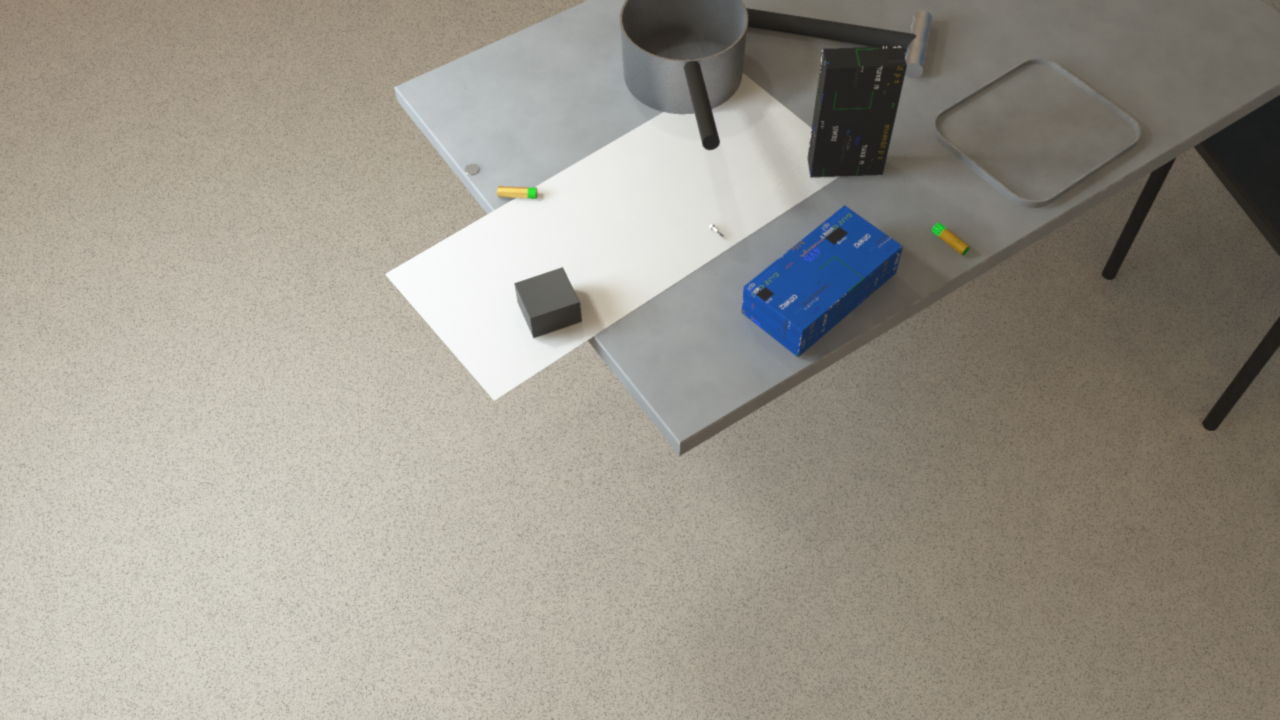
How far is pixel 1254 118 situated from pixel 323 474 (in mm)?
1787

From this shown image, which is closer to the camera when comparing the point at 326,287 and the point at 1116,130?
the point at 1116,130

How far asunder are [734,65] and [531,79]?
0.286m

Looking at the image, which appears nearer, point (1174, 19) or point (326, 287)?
point (1174, 19)

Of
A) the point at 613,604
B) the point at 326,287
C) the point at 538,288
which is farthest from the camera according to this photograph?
the point at 326,287

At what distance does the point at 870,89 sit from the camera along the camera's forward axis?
4.583ft

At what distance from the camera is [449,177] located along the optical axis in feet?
8.619

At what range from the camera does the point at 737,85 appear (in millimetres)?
1606

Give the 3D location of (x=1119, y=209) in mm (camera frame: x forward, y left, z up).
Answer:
(2539, -1034, 324)

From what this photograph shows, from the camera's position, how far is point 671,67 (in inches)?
59.87

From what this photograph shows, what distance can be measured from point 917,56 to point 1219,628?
3.737ft

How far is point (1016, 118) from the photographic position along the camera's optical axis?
157.1 cm

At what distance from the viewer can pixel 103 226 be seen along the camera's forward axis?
256.5 cm

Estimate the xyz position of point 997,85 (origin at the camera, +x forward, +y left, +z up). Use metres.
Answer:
(1.606, -0.488, 0.374)

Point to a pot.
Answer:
[684,40]

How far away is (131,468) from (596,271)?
1.240 metres

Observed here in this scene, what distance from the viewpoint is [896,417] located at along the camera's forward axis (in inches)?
88.87

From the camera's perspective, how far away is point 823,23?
1.650m

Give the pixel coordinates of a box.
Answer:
(855, 110)
